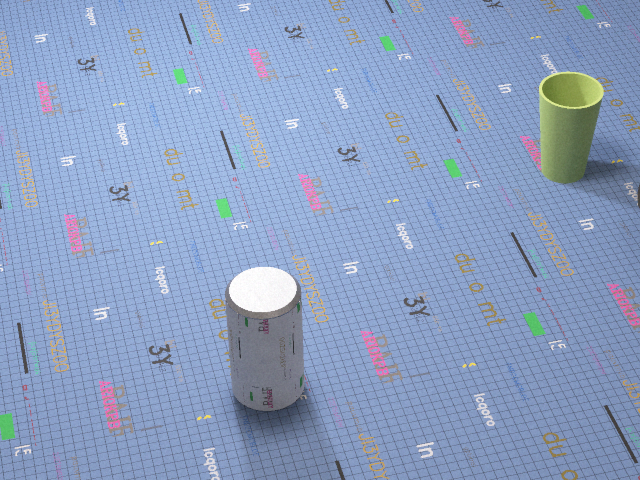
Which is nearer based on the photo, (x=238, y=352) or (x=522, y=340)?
(x=238, y=352)

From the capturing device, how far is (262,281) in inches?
53.71

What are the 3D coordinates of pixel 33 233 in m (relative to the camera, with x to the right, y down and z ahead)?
(-0.292, -0.007, 1.609)

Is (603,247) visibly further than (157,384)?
Yes

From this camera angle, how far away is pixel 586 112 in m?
1.587

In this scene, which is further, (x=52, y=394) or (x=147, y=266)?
(x=147, y=266)

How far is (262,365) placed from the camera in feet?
4.496

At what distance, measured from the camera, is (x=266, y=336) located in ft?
4.422

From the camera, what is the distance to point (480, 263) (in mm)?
1561

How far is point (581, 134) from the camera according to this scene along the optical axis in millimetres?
1608

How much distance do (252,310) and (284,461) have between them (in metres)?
0.139

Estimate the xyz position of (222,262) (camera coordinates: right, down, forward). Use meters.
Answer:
(-0.097, 0.022, 1.569)

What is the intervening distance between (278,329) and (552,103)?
0.420m

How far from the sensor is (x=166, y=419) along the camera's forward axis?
1409mm

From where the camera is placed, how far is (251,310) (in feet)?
4.385

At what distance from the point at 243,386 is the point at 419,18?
66.9 cm

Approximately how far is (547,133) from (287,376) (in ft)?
1.373
